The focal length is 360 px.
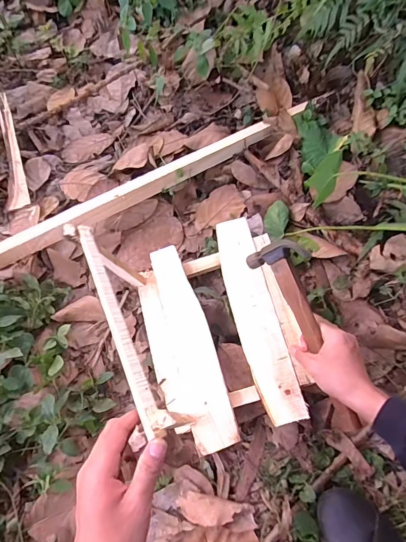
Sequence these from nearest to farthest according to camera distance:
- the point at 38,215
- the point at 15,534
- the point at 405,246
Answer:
the point at 15,534, the point at 405,246, the point at 38,215

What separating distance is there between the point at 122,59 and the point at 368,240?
77.2cm

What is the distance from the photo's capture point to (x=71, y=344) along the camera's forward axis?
25.53 inches

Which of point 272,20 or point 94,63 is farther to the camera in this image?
point 94,63

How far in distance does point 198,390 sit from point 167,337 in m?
0.104

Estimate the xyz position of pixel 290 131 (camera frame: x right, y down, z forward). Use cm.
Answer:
(17.9, -28.6, 74.3)

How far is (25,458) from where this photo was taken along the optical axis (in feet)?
1.829

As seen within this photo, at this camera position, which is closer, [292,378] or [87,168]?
[292,378]

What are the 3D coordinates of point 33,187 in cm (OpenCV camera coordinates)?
(-36.7, -18.1, 78.4)

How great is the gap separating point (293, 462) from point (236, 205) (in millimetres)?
463

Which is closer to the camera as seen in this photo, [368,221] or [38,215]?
[368,221]

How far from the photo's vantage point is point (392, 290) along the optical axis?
1.943 feet

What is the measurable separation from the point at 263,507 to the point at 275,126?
2.244 ft

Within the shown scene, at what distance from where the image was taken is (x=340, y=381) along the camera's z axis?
0.456 m

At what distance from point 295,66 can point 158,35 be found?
0.374m

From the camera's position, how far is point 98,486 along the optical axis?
0.314 meters

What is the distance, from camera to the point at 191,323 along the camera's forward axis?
609mm

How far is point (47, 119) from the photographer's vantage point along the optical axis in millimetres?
860

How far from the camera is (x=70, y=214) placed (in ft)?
2.262

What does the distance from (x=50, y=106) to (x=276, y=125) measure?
546 mm

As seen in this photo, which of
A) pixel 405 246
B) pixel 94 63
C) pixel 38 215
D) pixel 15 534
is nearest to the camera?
pixel 15 534

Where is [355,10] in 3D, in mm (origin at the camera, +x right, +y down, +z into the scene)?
(285, -487, 678)

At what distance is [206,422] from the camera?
54.1cm
